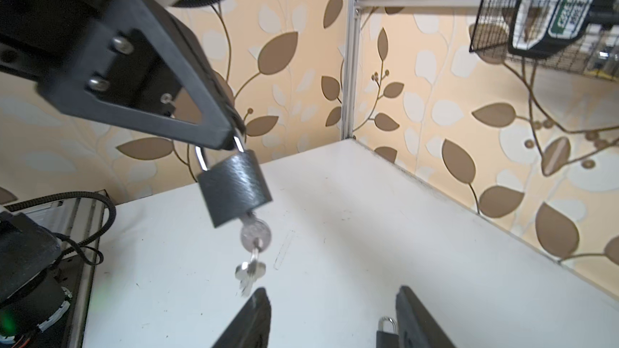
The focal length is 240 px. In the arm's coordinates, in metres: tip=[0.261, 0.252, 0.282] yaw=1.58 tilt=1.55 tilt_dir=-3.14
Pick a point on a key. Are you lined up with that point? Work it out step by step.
Key: at (255, 235)
Where the gripper would land, going straight down: below the image
Error right in the image ≈ -0.039 m
Error up in the image ≈ 0.034 m
Image right, in the arm's axes = (cos(yaw), sin(yaw)) = (cos(1.58), sin(1.58)) = (-0.009, 1.000)
Image up, in the arm's axes = (-sin(yaw), cos(yaw)) = (-1.000, -0.009)
Move = error right × image right + error up × image up = -0.039 × (-0.009, 1.000) + 0.034 × (-1.000, -0.009) = (-0.034, -0.039) m
Goal = tip + move = (0.261, 0.252) + (-0.034, -0.039) = (0.227, 0.213) m
Length of the move = √((-0.034)² + (-0.039)²) = 0.052 m
Lined up (within 0.02 m)? 0.052 ≥ 0.02, so no
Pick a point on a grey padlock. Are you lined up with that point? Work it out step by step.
Grey padlock: at (234, 188)
Where the gripper would land, going straight down: below the image
Error right in the image ≈ -0.050 m
Error up in the image ≈ 0.041 m
Image right, in the arm's axes = (cos(yaw), sin(yaw)) = (cos(1.58), sin(1.58)) = (-0.009, 1.000)
Image up, in the arm's axes = (-sin(yaw), cos(yaw)) = (-1.000, -0.009)
Move = error right × image right + error up × image up = -0.050 × (-0.009, 1.000) + 0.041 × (-1.000, -0.009) = (-0.041, -0.050) m
Goal = tip + move = (0.261, 0.252) + (-0.041, -0.050) = (0.220, 0.202) m
Length of the move = √((-0.041)² + (-0.050)²) = 0.065 m
Lined up (within 0.02 m)? 0.065 ≥ 0.02, so no
